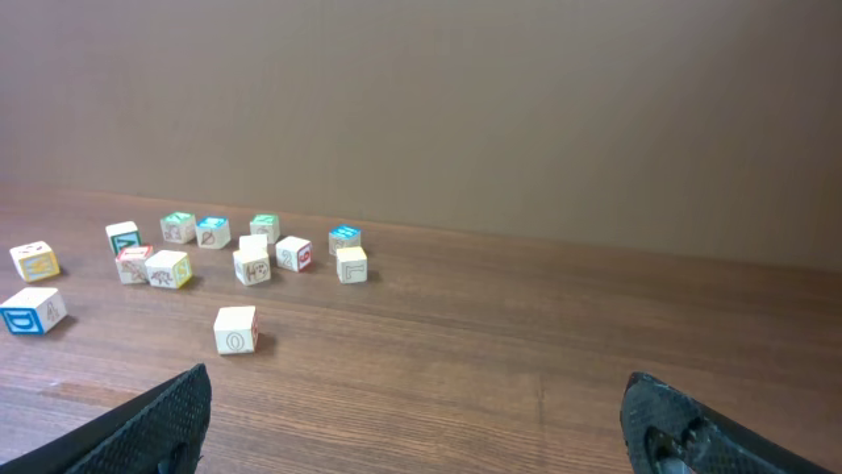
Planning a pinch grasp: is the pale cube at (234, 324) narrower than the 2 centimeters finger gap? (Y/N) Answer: N
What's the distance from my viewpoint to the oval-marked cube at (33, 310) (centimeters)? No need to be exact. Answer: Looks like 37 centimeters.
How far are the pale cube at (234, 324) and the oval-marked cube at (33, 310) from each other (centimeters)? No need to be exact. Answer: 18 centimeters
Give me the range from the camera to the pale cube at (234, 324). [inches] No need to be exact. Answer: About 14 inches.
